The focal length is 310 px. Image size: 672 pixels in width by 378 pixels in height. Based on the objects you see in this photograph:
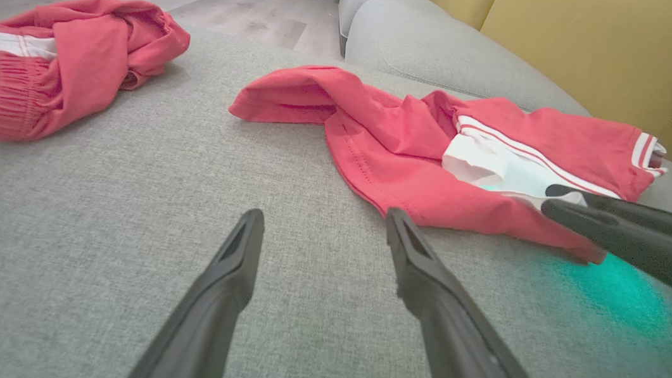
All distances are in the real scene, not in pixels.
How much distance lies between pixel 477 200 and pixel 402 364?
0.10 metres

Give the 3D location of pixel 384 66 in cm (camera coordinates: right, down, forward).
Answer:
(10.1, -25.7, 65.9)

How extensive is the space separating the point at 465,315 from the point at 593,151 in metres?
0.29

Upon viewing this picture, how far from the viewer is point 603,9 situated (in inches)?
33.15

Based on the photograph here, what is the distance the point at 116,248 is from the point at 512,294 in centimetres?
21.0

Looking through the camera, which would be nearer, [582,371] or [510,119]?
[582,371]

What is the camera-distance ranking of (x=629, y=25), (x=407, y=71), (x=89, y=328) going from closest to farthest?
(x=89, y=328) < (x=407, y=71) < (x=629, y=25)

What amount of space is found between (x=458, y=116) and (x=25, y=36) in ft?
1.01

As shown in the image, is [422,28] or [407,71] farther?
[422,28]

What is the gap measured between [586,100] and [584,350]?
90.0 centimetres

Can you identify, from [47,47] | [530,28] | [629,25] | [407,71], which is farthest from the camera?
[530,28]

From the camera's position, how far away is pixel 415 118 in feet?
0.80

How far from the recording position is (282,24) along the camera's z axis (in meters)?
2.01

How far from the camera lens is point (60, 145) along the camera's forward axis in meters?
0.17

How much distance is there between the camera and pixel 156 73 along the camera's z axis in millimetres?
243

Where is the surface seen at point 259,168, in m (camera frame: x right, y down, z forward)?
(-0.049, -0.013, 0.197)

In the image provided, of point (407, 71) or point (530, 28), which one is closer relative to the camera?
point (407, 71)

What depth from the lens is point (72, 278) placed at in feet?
0.42

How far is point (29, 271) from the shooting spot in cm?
12.4

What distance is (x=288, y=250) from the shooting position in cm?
16.2

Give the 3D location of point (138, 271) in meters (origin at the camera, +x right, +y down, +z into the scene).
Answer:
(-0.091, 0.038, 0.137)

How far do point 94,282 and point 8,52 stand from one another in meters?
0.15

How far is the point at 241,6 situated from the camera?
2110 millimetres
